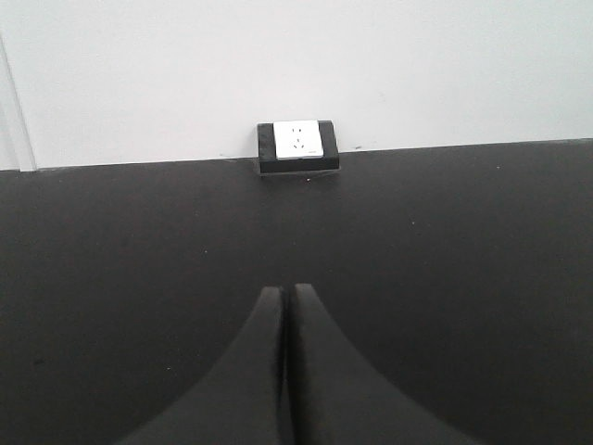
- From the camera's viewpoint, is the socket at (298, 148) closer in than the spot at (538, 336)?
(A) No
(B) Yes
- A
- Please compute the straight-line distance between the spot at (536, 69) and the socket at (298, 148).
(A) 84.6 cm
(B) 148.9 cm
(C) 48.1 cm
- C
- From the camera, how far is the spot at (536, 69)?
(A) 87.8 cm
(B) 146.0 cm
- A
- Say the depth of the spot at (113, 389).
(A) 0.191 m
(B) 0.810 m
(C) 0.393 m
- C
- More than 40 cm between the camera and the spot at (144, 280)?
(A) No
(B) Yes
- B
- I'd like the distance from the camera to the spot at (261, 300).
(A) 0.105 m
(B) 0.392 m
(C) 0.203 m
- A
